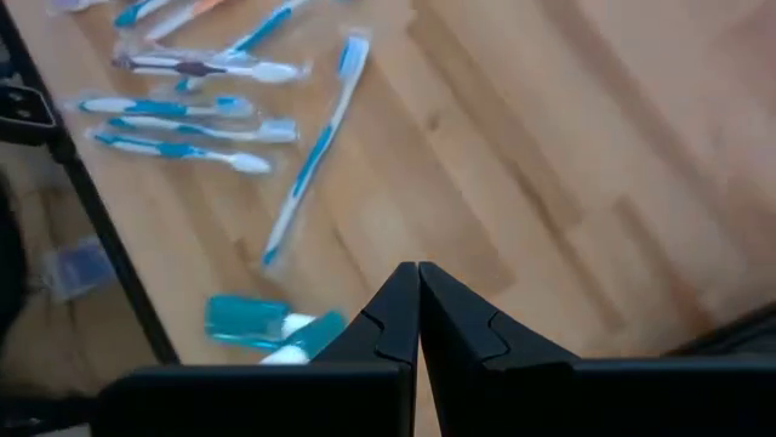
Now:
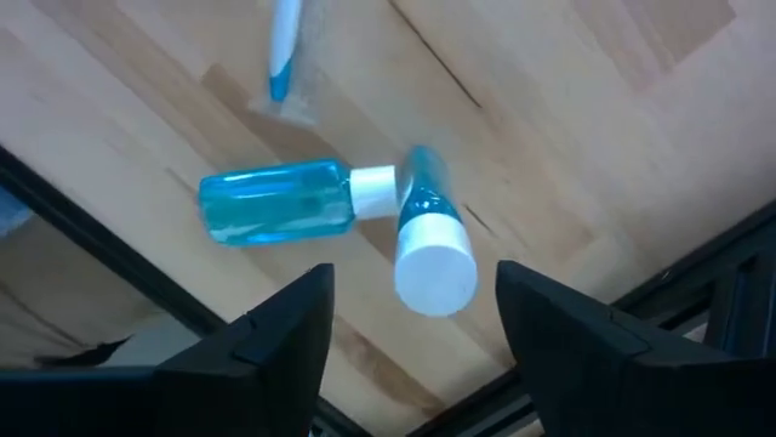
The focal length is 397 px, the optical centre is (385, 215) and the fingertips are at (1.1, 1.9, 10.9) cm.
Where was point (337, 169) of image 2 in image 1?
[282, 313]
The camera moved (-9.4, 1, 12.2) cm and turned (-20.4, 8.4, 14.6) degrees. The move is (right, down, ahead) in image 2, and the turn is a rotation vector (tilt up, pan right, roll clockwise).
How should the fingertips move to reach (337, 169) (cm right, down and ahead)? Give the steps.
In image 1: (282, 313)
Lens distortion: small
Corrected for the turn = (282, 313) rotated by (20.4, -8.4, -14.6) degrees = (233, 203)
Disparity in x = 233 - 337 = -104 px
Pixels from centre = 233 - 385 = -152 px
Depth = (focal length * move right - pixels from centre * move ahead) / disparity = (397 * (-9.4) - (-152) * 12.2) / (-104) = (-3731.8 - (-1854.4)) / (-104) = -1877.4 / (-104) = 18.1 cm
Right of the camera = (x - centre x) * depth / focal length = (337 - 385) * 18.1 / 397 = -2.2 cm
Down from the camera = (y - centre y) * depth / focal length = (169 - 215) * 18.1 / 397 = -2.1 cm
From the fingertips = (right, down, depth) - fingertips = (-2.2, -2.1, 18.1) - (1.1, 1.9, 10.9) = (-3.3, -4.0, 7.2) cm
Would the fingertips close on that exact spot? no
